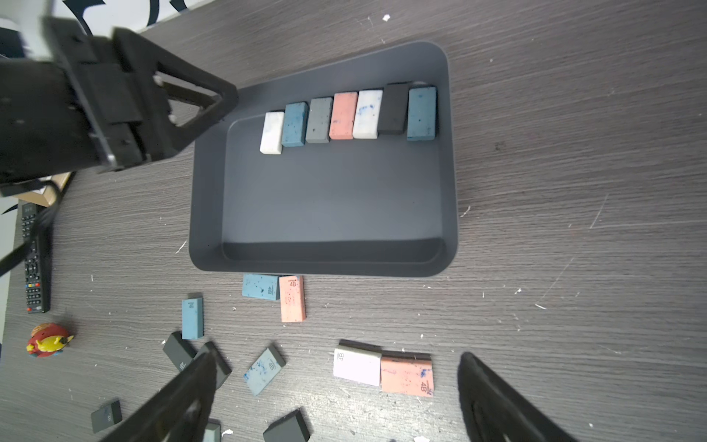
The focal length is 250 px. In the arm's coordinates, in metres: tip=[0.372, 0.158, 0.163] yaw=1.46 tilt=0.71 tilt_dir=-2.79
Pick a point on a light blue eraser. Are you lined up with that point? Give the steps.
Light blue eraser: at (261, 286)
Spot straight below the gripper: (401, 305)
Error right in the image ≈ -0.150 m
Error up in the image ≈ 0.012 m
Image right, in the arm's axes = (cos(yaw), sin(yaw)) = (cos(1.46), sin(1.46)) = (0.111, 0.994)
Image up, in the arm's axes = (-sin(yaw), cos(yaw)) = (-0.994, 0.111)
Move = error right × image right + error up × image up = -0.150 × (0.111, 0.994) + 0.012 × (-0.994, 0.111) = (-0.029, -0.148) m
Target = tip + move = (0.372, 0.158) + (-0.029, -0.148) = (0.343, 0.010) m
Length of the move = √((-0.029)² + (-0.148)²) = 0.151 m
Lined up (within 0.02 m)? 0.151 ≥ 0.02, so no
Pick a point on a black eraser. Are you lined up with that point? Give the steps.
Black eraser: at (106, 416)
Spot straight below the gripper: (401, 305)
Error right in the image ≈ -0.383 m
Error up in the image ≈ -0.151 m
Image right, in the arm's axes = (cos(yaw), sin(yaw)) = (cos(1.46), sin(1.46)) = (0.111, 0.994)
Image up, in the arm's axes = (-sin(yaw), cos(yaw)) = (-0.994, 0.111)
Move = error right × image right + error up × image up = -0.383 × (0.111, 0.994) + (-0.151) × (-0.994, 0.111) = (0.108, -0.397) m
Target = tip + move = (0.372, 0.158) + (0.108, -0.397) = (0.480, -0.239) m
Length of the move = √(0.108² + (-0.397)²) = 0.411 m
Lined up (within 0.02 m)? 0.411 ≥ 0.02, so no
